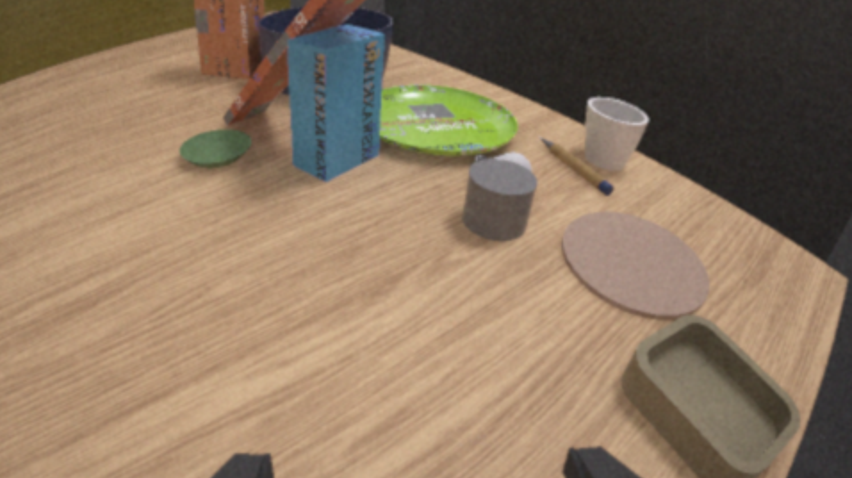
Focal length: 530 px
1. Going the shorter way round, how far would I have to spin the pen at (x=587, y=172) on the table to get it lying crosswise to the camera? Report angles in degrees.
63
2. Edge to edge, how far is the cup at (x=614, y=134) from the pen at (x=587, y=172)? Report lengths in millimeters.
18
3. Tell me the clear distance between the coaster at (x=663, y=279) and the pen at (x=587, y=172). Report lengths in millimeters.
26
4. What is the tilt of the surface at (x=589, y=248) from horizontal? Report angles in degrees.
0
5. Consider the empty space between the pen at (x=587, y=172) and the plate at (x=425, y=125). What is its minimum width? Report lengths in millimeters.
22
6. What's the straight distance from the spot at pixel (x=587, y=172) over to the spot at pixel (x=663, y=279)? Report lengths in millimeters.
121
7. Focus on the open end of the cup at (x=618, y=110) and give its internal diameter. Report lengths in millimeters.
47
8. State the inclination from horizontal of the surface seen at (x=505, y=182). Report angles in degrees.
0
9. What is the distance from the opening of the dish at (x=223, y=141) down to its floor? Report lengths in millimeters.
7
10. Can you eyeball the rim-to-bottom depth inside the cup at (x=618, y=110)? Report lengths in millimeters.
38
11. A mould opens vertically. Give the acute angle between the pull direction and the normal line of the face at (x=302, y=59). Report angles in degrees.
90
